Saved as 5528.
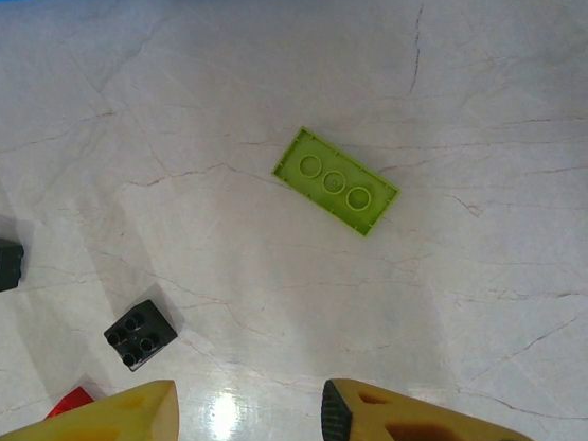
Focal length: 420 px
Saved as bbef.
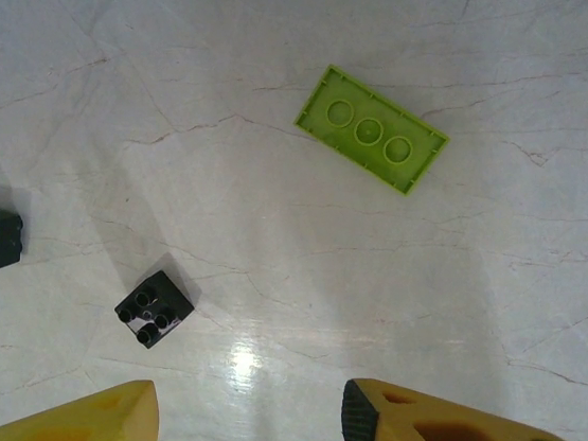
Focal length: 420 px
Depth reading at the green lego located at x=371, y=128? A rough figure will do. 195 millimetres.
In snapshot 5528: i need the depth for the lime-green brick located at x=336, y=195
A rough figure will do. Maybe 231 millimetres.
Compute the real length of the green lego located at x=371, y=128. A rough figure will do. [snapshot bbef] close to 63 millimetres
